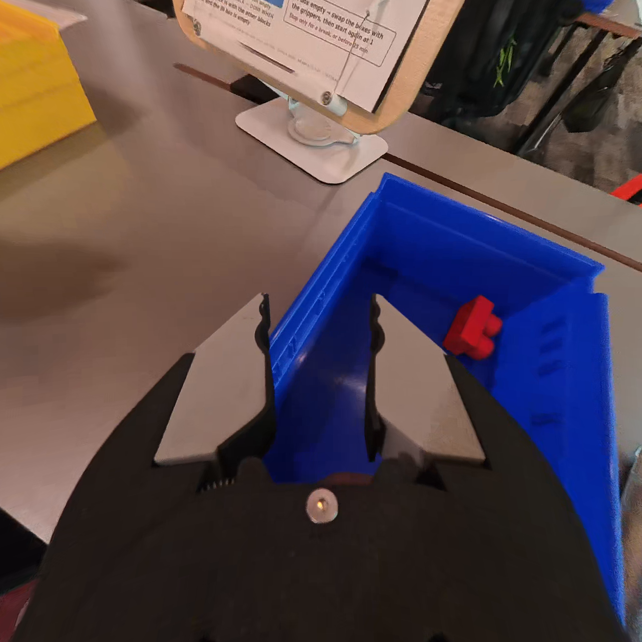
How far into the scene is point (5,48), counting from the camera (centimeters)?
around 29.0 cm
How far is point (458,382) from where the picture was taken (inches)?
around 3.2 in
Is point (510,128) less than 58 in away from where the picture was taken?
no
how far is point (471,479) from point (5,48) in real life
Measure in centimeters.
around 54.8 cm
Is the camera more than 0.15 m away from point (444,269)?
yes
